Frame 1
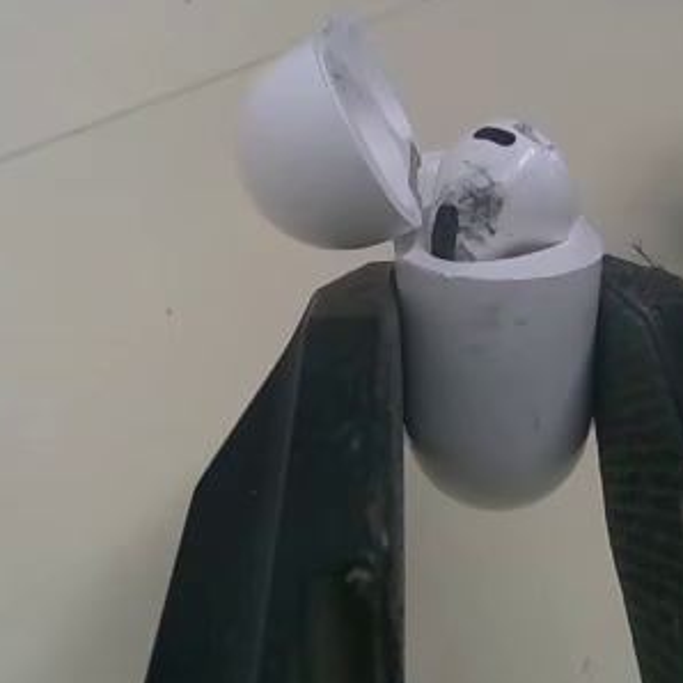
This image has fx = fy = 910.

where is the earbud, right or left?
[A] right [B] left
A
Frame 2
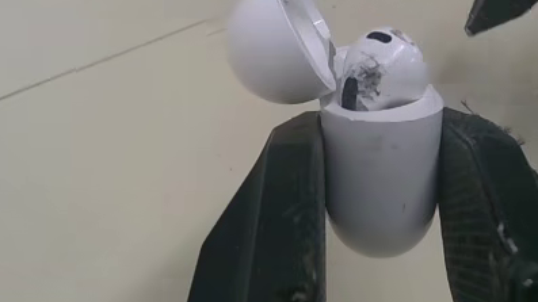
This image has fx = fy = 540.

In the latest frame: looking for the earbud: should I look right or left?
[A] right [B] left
A
